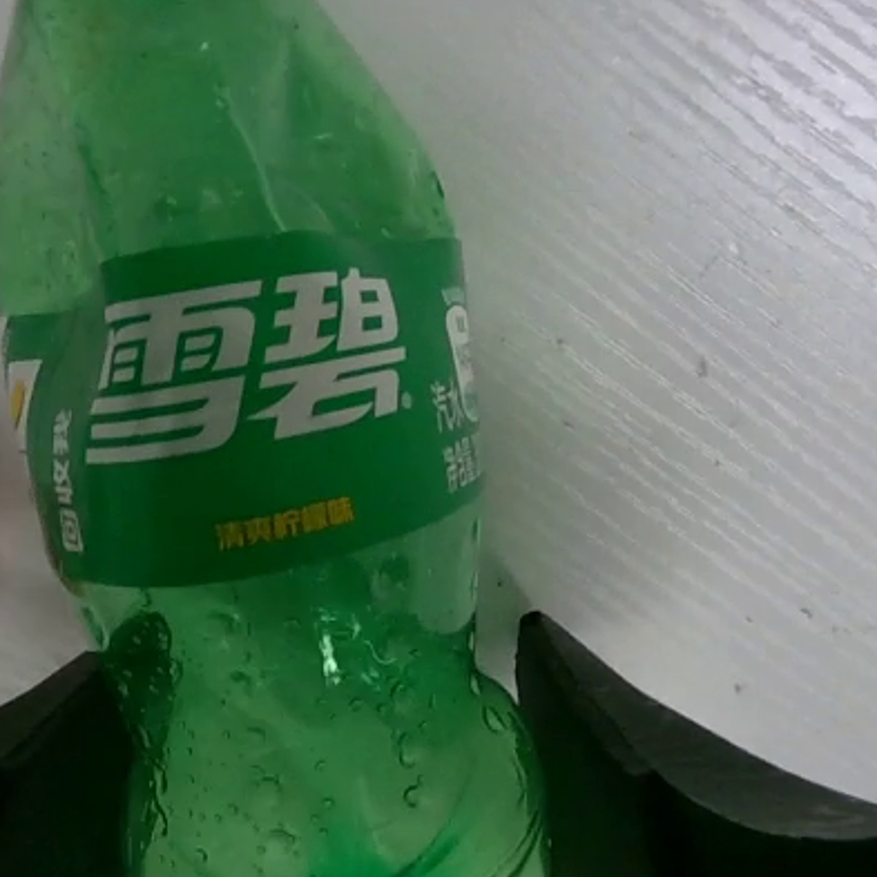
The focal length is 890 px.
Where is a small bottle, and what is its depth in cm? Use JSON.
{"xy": [226, 257], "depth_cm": 9.2}
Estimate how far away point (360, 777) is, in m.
0.107
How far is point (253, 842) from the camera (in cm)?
10.8
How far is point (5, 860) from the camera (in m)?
0.082
